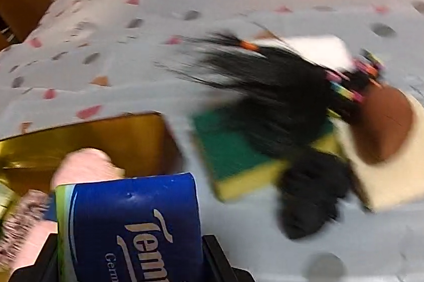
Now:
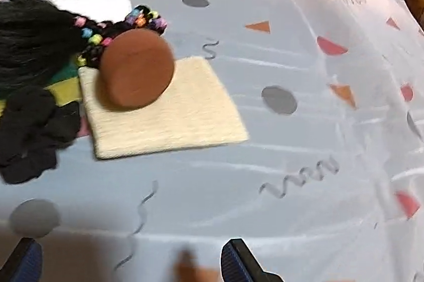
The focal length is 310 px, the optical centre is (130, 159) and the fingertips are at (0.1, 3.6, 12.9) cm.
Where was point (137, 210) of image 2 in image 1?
[399, 254]
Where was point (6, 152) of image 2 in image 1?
[303, 216]
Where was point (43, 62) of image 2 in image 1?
[310, 120]
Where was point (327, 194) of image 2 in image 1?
out of view
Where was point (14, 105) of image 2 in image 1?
[304, 170]
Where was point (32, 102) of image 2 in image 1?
[328, 169]
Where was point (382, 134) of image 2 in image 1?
out of view
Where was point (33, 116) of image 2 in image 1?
[326, 181]
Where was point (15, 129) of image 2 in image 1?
[312, 195]
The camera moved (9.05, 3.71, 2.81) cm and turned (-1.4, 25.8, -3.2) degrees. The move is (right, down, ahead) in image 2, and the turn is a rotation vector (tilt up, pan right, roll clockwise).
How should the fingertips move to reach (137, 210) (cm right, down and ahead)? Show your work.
Same point in image 1: (399, 254)
Lens distortion: too large to triangulate
Estimated depth ~ 17.0 cm
Right of the camera = (x - centre x) * depth / focal length = (137 - 130) * 17.0 / 310 = 0.4 cm
Down from the camera = (y - centre y) * depth / focal length = (210 - 159) * 17.0 / 310 = 2.8 cm
From the fingertips = (right, down, depth) - fingertips = (0.4, 2.8, 17.0) - (0.1, 3.6, 12.9) = (0.3, -0.8, 4.1) cm
Between the fingers? no
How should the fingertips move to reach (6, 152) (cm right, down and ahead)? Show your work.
Same point in image 1: (303, 216)
Lens distortion: too large to triangulate
Estimated depth ~ 15.9 cm
Right of the camera ~ -6.7 cm
Down from the camera ~ -0.4 cm
From the fingertips = (right, down, depth) - fingertips = (-6.7, -0.4, 15.9) - (0.1, 3.6, 12.9) = (-6.8, -4.0, 3.0) cm
Between the fingers? no
